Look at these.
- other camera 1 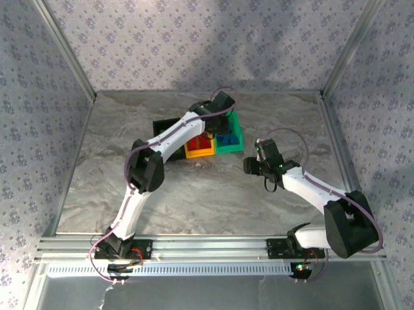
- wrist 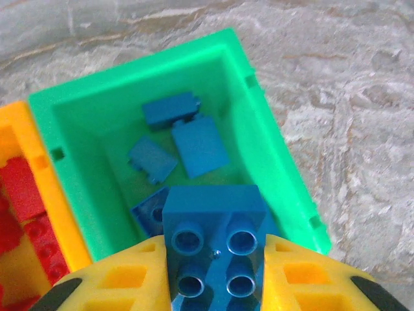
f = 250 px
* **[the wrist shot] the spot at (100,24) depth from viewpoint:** 21.8 cm.
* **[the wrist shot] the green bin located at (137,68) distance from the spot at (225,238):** 10.6 cm.
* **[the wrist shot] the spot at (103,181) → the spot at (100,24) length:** 14.2 cm.
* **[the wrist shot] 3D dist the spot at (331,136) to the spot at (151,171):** 16.7 cm.
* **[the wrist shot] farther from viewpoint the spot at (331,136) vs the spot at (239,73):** The spot at (331,136).
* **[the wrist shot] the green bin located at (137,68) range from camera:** 14.0 cm.
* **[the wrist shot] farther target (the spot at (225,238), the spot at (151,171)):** The spot at (151,171).
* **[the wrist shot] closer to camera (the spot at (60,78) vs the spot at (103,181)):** The spot at (103,181).
